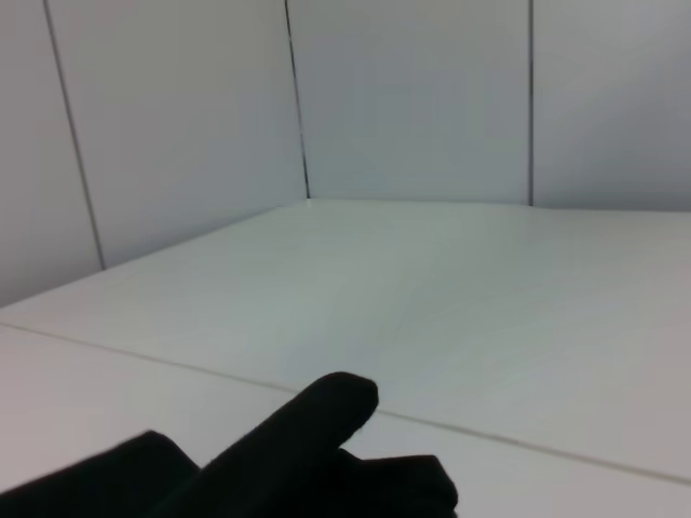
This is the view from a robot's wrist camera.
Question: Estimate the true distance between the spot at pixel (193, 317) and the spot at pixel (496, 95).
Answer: About 52.1 cm

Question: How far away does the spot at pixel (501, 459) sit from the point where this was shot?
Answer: About 36.6 cm

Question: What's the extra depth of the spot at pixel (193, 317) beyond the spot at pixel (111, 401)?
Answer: About 15.9 cm

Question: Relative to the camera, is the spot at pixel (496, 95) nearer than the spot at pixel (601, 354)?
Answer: No

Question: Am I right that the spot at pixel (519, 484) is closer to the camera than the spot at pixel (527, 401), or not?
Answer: Yes

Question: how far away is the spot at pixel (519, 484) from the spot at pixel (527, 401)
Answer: About 8.7 cm

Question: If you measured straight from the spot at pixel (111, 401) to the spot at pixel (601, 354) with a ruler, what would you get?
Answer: About 36.1 cm

